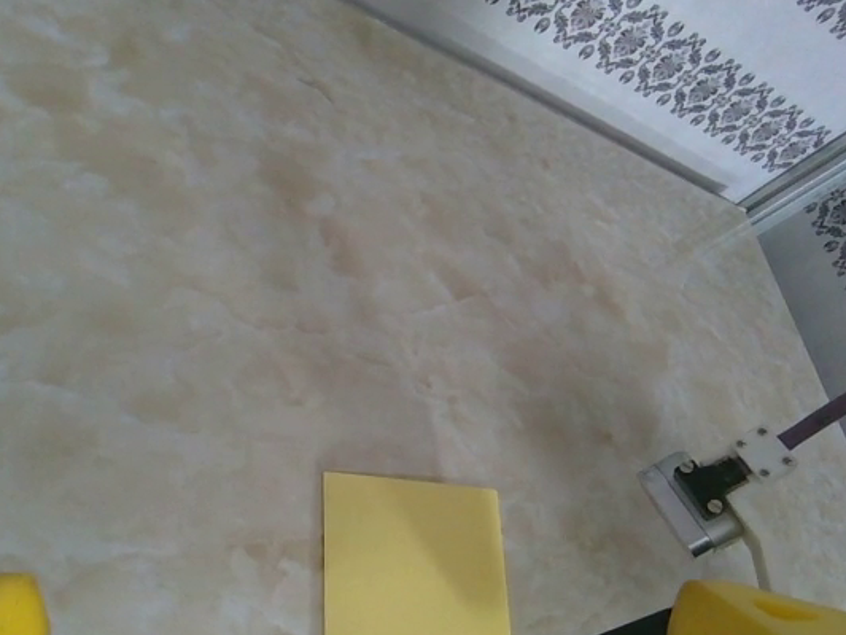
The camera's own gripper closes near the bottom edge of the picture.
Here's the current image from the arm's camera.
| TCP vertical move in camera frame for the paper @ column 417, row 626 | Down |
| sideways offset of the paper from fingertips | Right: 29mm |
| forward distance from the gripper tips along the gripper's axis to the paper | 142mm |
